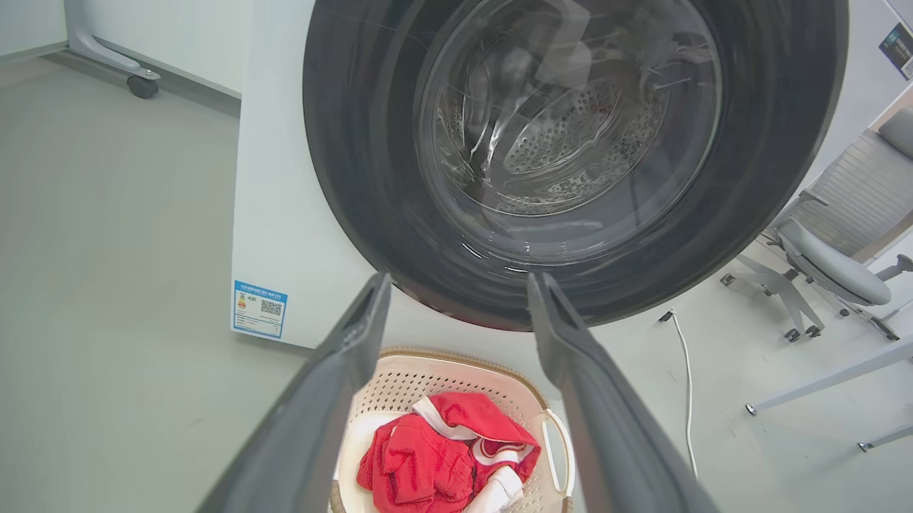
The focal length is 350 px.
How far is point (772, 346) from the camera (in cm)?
152.8
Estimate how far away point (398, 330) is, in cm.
52.5
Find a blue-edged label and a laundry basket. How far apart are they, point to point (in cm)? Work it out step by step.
Blue-edged label: pixel (258, 301), depth ≈ 48.4 cm
Laundry basket: pixel (416, 372), depth ≈ 50.3 cm
Difference in the image plane ≈ 24.5 cm
Depth difference = 50.3 - 48.4 = 1.9 cm
Straight-line distance = √(difference in the image plane² + depth difference²) = √(24.5² + 1.9²) = 24.6 cm
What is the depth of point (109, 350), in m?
0.47
